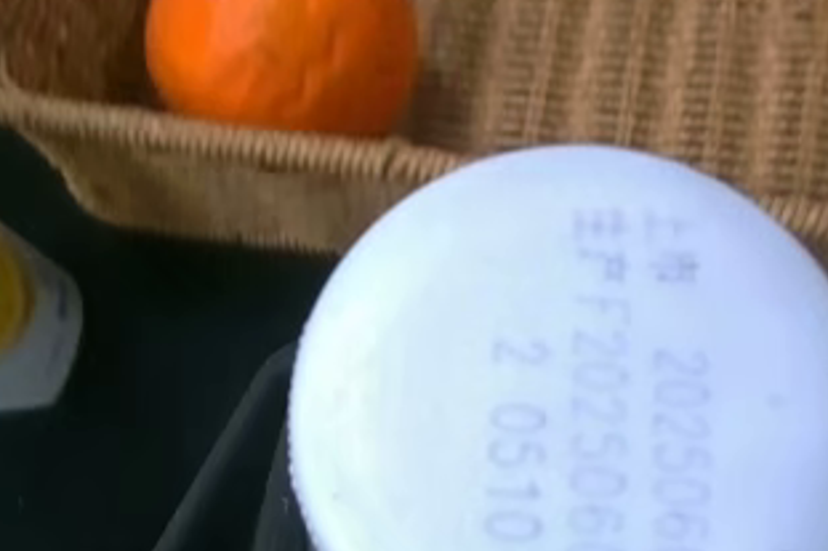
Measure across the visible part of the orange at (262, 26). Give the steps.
Actual span ~ 7.2 cm
Edges: (147, 26), (416, 26)
Span in the image = 416 - 147 = 269 px
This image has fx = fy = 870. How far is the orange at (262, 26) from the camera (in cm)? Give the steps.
Depth = focal length * actual span / span in the image = 870 * 7.2 / 269 = 23.3 cm
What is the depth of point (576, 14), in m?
0.289
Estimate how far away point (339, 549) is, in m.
0.072
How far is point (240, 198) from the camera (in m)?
0.253
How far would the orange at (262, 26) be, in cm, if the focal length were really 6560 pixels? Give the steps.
Depth = focal length * actual span / span in the image = 6560 * 7.2 / 269 = 175.6 cm
